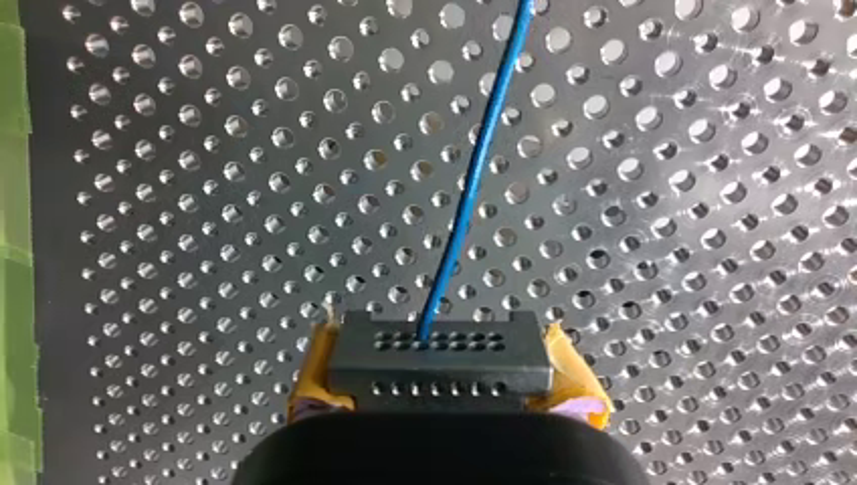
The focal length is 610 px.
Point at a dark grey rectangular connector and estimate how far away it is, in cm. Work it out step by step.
Pixel: (480, 366)
Endpoints: (330, 361), (548, 361)
Size in the image = 548 - 330 = 218 px
Actual size ≈ 4.1 cm
Distance from the camera = focal length * actual size / size in the image = 610 * 4.1 / 218 = 11.5 cm
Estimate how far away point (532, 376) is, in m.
0.113
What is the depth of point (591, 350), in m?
0.277
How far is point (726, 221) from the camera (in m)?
0.243
